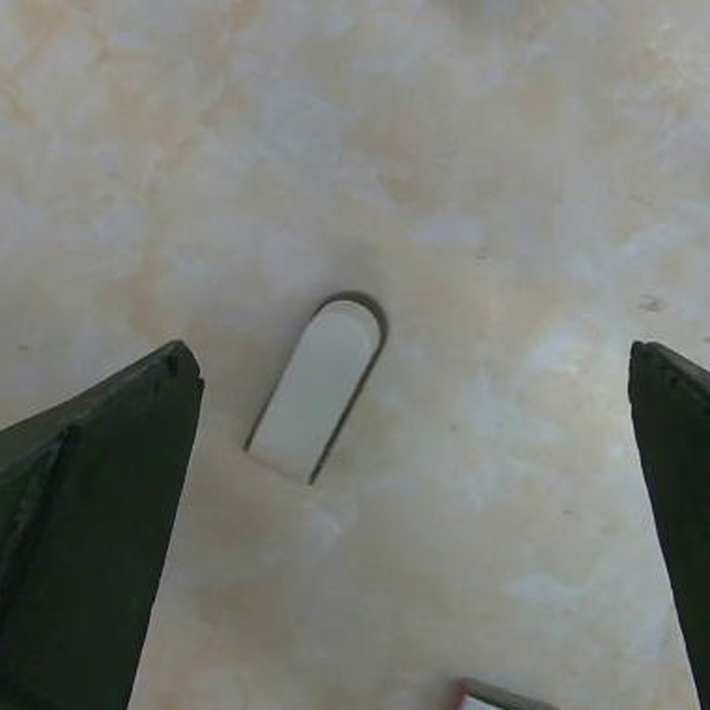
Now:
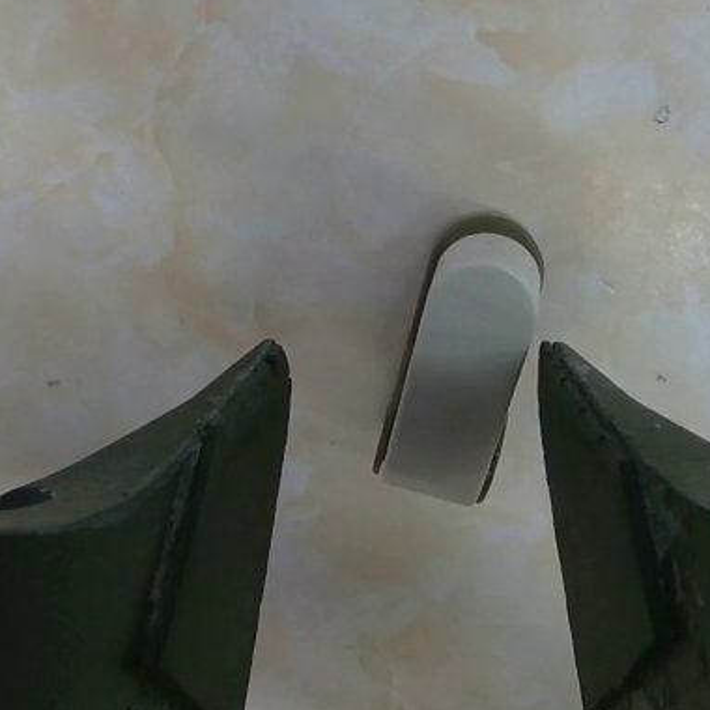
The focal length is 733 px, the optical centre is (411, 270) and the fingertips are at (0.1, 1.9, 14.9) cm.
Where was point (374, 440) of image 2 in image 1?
[245, 430]
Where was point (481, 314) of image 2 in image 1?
[334, 357]
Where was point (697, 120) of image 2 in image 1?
[504, 261]
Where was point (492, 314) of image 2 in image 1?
[342, 359]
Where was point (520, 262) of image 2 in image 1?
[368, 328]
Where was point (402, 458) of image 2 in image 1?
[263, 446]
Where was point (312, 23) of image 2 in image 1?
[272, 144]
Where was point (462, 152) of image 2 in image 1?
[351, 248]
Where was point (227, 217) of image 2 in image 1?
[182, 257]
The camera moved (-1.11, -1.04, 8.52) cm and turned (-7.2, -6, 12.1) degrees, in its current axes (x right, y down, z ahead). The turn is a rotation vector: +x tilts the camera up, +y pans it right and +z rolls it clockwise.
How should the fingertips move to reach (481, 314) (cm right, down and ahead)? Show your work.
Same point in image 1: (334, 357)
Lens distortion: small
Corrected for the turn = (334, 357) rotated by (7.2, 6, -12.1) degrees = (421, 271)
Parallax in x = 421 - 481 = -60 px
Pixels from centre = 421 - 411 = 10 px
Depth = (focal length * move right - pixels from centre * move ahead) / parallax = (733 * (-1.11) - 10 * 8.52) / (-60) = (-813.63 - 85.2) / (-60) = -898.83 / (-60) = 15.0 cm
Right of the camera = (x - centre x) * depth / focal length = (481 - 411) * 15.0 / 733 = 1.4 cm
Down from the camera = (y - centre y) * depth / focal length = (314 - 270) * 15.0 / 733 = 0.9 cm
From the fingertips = (right, down, depth) - fingertips = (1.4, 0.9, 15.0) - (0.1, 1.9, 14.9) = (1.3, -1.0, 0.1) cm
Between the fingers? maybe
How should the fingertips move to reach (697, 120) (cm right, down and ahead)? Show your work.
Same point in image 1: (504, 261)
Lens distortion: small
Corrected for the turn = (504, 261) rotated by (7.2, 6, -12.1) degrees = (570, 140)
Parallax in x = 570 - 697 = -127 px
Pixels from centre = 570 - 411 = 159 px
Depth = (focal length * move right - pixels from centre * move ahead) / parallax = (733 * (-1.11) - 159 * 8.52) / (-127) = (-813.63 - 1354.68) / (-127) = -2168.31 / (-127) = 17.1 cm
Right of the camera = (x - centre x) * depth / focal length = (697 - 411) * 17.1 / 733 = 6.7 cm
Down from the camera = (y - centre y) * depth / focal length = (120 - 270) * 17.1 / 733 = -3.5 cm
From the fingertips = (right, down, depth) - fingertips = (6.7, -3.5, 17.1) - (0.1, 1.9, 14.9) = (6.6, -5.4, 2.2) cm
Between the fingers? no
